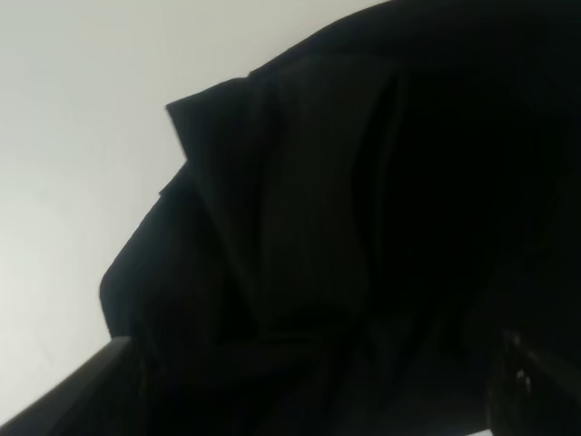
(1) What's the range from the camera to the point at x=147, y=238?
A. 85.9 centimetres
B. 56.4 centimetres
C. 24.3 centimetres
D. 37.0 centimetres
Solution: C
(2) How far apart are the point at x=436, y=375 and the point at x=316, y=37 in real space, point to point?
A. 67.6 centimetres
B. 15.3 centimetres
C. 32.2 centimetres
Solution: B
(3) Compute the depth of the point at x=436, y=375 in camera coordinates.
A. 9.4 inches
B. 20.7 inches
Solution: A
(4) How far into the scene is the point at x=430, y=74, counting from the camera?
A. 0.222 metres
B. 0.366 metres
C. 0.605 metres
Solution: A
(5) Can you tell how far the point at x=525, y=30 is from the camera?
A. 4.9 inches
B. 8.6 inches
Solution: B
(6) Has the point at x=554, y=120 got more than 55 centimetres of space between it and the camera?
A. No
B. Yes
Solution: A
